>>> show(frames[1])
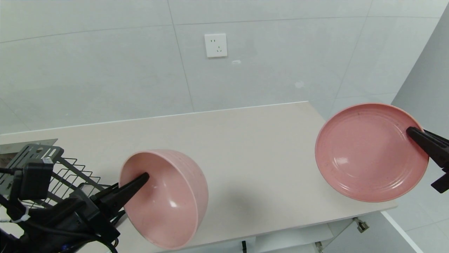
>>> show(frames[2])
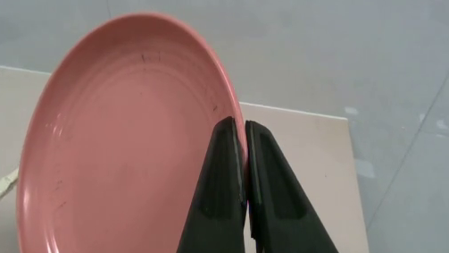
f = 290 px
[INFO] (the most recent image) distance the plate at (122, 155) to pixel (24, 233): 8.7 cm
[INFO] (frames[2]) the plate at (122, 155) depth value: 19.3 cm
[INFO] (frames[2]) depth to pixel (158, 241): 16.4 cm
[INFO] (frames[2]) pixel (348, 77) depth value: 59.9 cm
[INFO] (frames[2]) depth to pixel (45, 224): 20.0 cm
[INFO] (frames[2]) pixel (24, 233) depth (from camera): 19.3 cm
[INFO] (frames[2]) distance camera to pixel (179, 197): 16.2 cm
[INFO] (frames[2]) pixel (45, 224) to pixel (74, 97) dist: 9.3 cm
